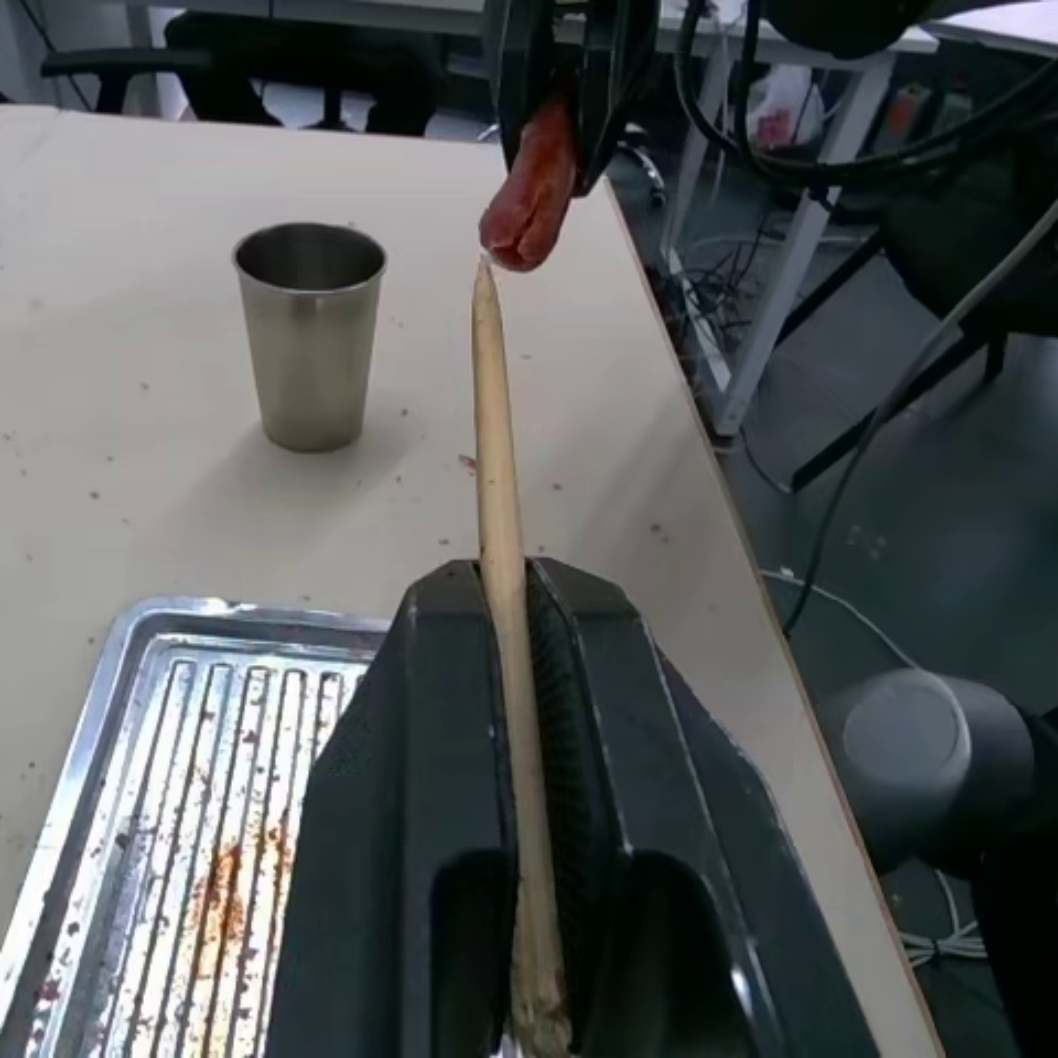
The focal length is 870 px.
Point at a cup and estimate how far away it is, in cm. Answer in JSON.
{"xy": [309, 331], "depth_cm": 34.3}
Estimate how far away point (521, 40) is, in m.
0.193
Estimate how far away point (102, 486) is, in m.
0.358
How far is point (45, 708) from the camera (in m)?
0.275
